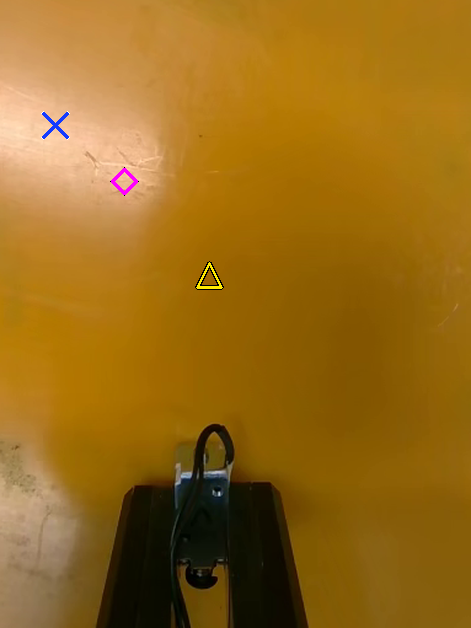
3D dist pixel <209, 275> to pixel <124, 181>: 0.025 metres
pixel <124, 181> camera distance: 0.091 metres
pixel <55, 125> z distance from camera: 0.088 metres
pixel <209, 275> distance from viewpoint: 0.097 metres
